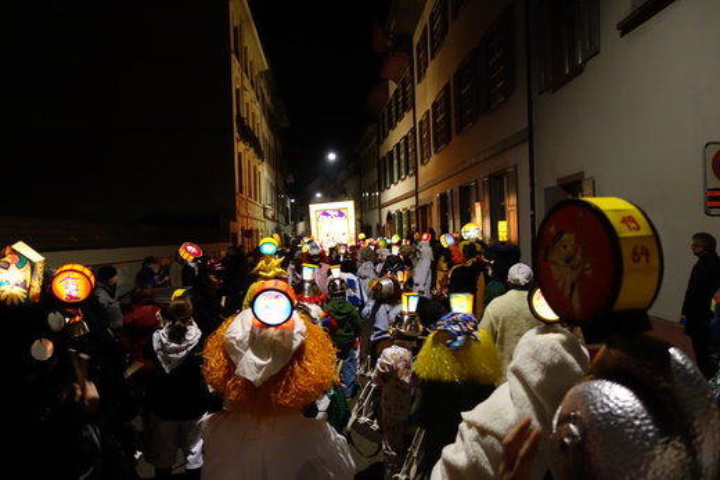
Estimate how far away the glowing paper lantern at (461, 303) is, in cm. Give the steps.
Edge pixels: (449, 302), (473, 302)
Physical span ≈ 14.6 cm
Span in the image = 473 - 449 = 24 px
Focal length ≈ 560 px
Depth = focal length · physical span / span in the image = 560 · 14.6 / 24 = 340.7 cm
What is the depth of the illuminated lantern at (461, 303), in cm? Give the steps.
Edge pixels: (449, 302), (473, 302)
Physical span ≈ 14.6 cm
Span in the image = 473 - 449 = 24 px
Depth = focal length · physical span / span in the image = 560 · 14.6 / 24 = 340.7 cm
